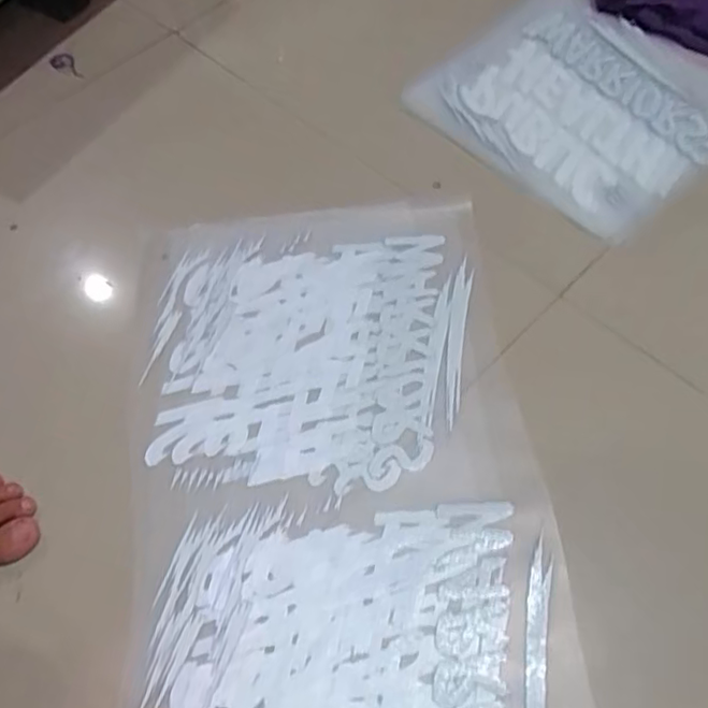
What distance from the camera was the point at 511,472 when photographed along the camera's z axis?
1.859 feet

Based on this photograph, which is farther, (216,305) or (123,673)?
(216,305)

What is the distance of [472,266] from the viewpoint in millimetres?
676

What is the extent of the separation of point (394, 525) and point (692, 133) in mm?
569

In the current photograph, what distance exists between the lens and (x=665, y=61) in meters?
0.86

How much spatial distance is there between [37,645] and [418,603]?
0.29 meters

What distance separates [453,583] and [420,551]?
3.4 centimetres

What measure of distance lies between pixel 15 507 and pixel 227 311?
0.25m

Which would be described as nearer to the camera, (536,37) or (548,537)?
(548,537)

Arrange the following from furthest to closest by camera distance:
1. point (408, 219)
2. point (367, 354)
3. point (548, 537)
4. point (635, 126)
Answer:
point (635, 126) > point (408, 219) > point (367, 354) > point (548, 537)

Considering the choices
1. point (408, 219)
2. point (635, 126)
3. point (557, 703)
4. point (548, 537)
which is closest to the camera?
point (557, 703)

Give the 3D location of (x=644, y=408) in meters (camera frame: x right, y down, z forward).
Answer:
(0.248, 0.048, 0.595)

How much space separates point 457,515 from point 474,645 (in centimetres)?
9.7

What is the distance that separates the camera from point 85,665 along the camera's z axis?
500mm

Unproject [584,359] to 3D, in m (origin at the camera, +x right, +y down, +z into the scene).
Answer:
(0.209, 0.006, 0.627)

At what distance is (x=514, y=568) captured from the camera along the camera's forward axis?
528mm

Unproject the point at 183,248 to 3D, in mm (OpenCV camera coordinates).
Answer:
(-176, -107, 679)

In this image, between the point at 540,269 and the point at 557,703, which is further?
the point at 540,269

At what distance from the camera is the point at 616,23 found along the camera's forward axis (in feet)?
2.87

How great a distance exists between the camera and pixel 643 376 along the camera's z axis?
2.012ft

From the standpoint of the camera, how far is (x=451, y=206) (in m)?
0.70

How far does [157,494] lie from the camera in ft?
1.82

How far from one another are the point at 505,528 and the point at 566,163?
0.41 m
